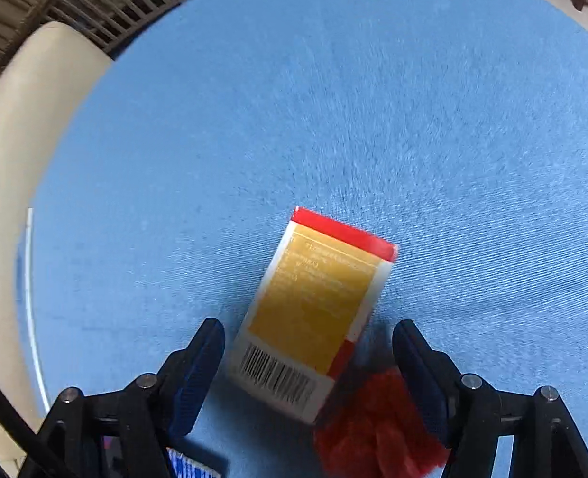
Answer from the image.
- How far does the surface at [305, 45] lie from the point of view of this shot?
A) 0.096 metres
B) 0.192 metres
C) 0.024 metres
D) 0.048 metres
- B
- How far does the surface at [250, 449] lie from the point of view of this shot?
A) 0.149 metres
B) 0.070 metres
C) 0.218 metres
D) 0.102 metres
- A
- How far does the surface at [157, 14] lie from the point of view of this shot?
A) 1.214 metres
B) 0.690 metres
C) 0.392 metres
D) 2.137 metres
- A
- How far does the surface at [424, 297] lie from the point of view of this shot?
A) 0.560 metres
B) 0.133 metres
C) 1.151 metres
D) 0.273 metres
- B
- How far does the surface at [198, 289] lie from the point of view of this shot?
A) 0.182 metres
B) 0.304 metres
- A
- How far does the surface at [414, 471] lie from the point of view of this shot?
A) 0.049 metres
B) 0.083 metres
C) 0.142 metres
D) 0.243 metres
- B
